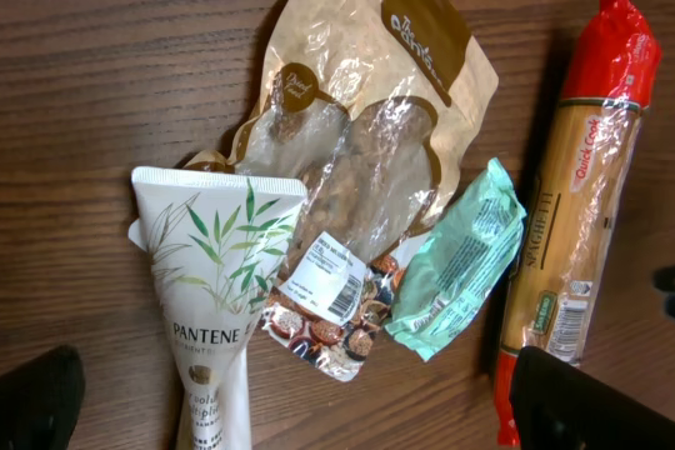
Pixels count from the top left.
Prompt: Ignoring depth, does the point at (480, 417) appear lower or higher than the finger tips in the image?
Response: The point at (480, 417) is lower in the image.

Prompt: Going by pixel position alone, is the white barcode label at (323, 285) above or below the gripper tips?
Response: In the image, the white barcode label at (323, 285) is above the gripper tips.

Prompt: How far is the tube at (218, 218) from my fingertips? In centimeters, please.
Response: Around 10.2 cm to the tube at (218, 218).

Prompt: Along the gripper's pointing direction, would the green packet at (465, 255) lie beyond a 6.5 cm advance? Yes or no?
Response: Yes

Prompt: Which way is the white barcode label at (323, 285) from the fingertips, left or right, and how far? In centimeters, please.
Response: Best guess: 1.8 cm right.

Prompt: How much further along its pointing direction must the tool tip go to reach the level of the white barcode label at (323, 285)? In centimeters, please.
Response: Roughly 11.4 cm ahead of the tips.

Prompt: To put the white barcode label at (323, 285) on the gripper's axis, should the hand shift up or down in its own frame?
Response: To aim directly at the white barcode label at (323, 285), the end effector must shift, in its own frame, down.

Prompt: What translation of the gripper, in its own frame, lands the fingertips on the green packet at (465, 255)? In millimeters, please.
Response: In the end effector's frame, the offset from the fingertips to the green packet at (465, 255) is 110 mm right, 57 mm down and 149 mm forward.

